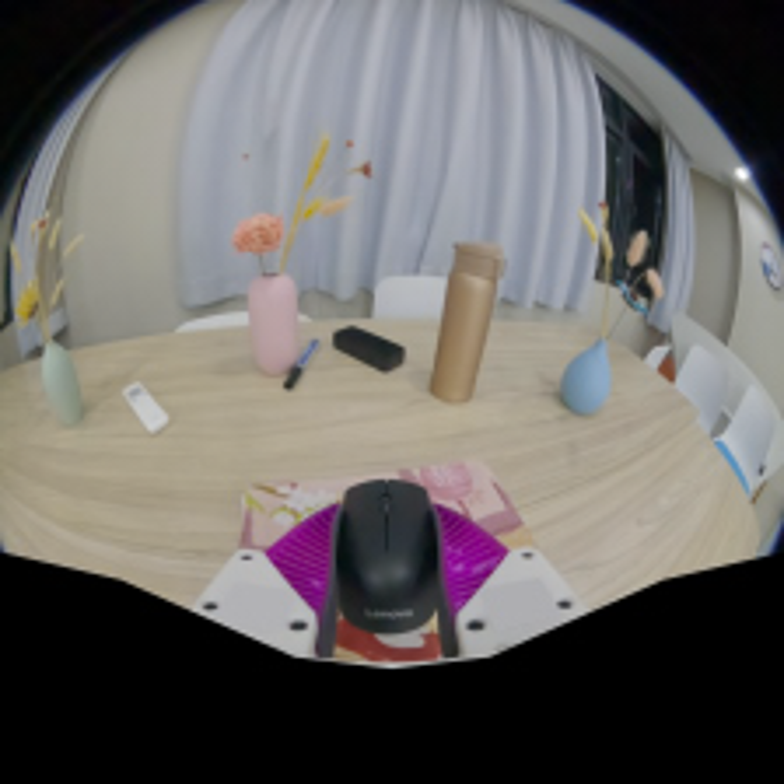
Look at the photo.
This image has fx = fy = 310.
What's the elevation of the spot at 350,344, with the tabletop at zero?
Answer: 2.2 cm
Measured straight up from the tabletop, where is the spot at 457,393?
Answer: 1.8 cm
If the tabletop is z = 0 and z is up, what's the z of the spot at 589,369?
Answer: 8.4 cm
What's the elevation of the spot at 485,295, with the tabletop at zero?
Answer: 15.8 cm
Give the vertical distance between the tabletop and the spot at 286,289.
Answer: 13.2 cm
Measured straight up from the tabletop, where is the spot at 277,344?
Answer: 5.5 cm
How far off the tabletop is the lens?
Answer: 24.3 cm
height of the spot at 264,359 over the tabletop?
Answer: 3.0 cm
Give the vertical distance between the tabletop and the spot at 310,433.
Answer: 0.0 cm
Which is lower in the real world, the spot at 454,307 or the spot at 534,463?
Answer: the spot at 534,463
